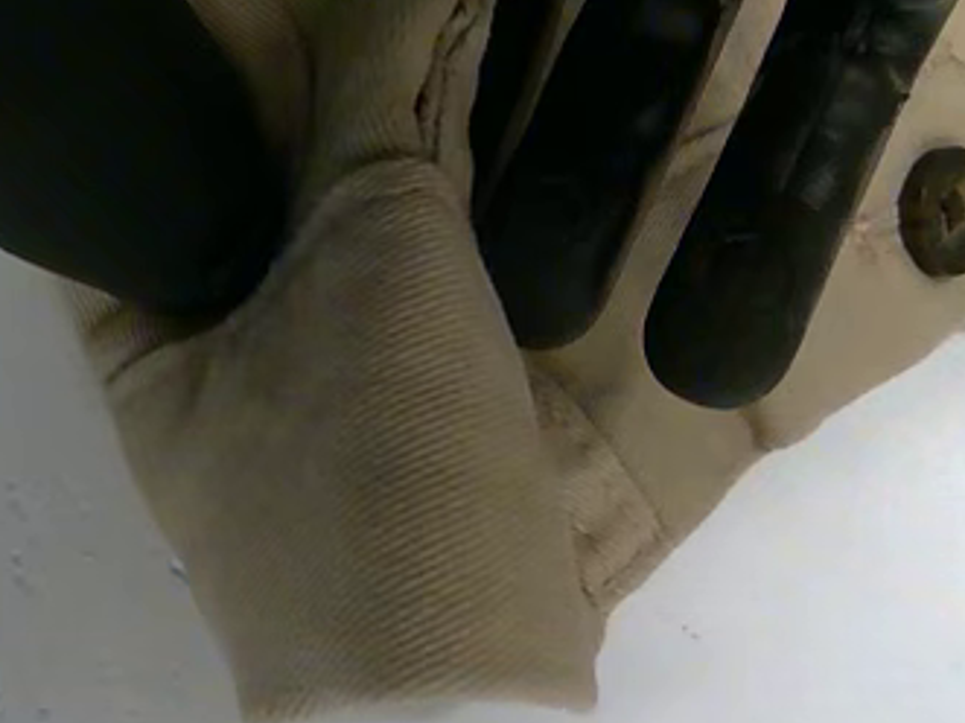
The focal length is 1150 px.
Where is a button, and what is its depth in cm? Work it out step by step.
Pixel: (946, 208)
Endpoints: (947, 147), (947, 278)
Size in the image = 278 − 147 = 131 px
Real size ≈ 2.2 cm
Distance from the camera = focal length × real size / size in the image = 1150 × 2.2 / 131 = 19.3 cm
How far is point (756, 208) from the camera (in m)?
0.115
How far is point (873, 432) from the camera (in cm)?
17.0
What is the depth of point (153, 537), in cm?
12.3
